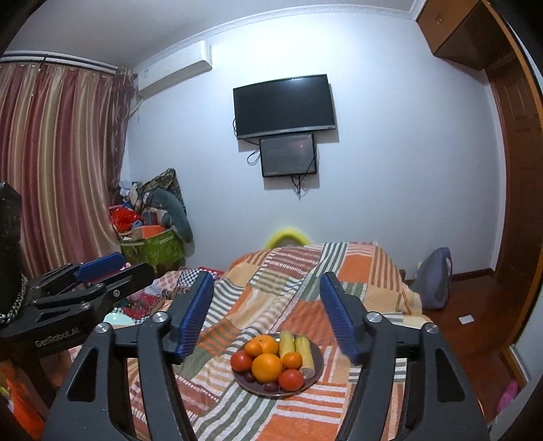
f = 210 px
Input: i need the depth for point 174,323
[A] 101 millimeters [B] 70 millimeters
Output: B
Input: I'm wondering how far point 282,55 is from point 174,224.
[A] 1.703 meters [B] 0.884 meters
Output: A
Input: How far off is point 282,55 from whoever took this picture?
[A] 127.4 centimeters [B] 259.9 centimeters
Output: A
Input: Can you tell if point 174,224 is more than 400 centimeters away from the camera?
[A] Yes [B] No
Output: B
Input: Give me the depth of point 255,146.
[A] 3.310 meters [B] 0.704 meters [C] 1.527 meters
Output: C
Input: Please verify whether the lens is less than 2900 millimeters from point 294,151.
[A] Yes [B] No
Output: A
